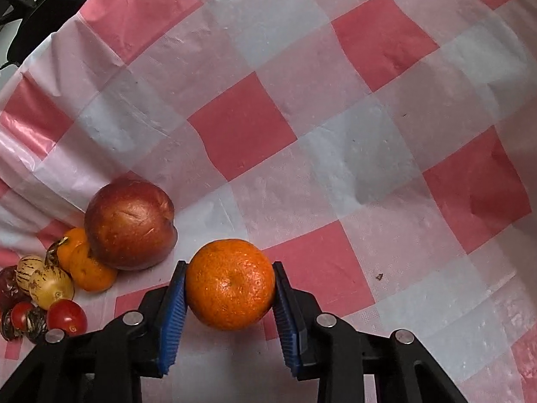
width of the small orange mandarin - 4 cm.
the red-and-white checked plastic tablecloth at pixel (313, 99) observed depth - 14 cm.
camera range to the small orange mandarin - 10 cm.
